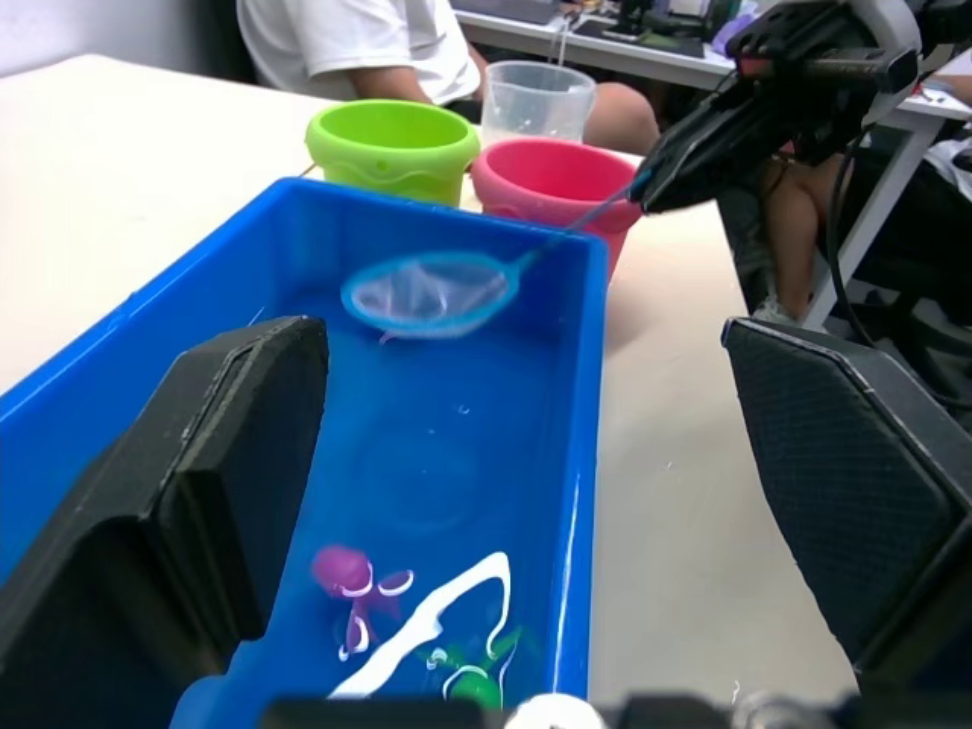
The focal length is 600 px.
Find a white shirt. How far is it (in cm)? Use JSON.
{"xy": [301, 41], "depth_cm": 82.5}
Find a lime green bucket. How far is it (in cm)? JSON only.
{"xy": [406, 132], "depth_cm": 44.1}
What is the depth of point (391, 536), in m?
0.232
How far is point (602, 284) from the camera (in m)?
0.274
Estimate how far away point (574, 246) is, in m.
0.297
